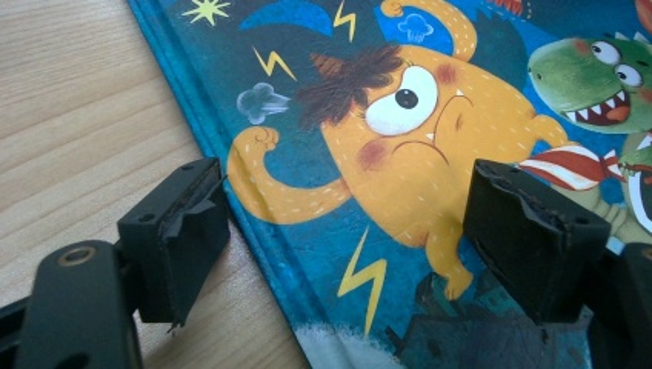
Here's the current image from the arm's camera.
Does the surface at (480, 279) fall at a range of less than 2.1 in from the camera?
no
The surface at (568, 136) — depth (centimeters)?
12.0 cm
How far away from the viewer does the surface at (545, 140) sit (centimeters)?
11.7 cm
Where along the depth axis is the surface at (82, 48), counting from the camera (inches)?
4.7 in
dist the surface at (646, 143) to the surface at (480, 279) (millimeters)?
93 mm
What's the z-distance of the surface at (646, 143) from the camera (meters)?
0.124 m
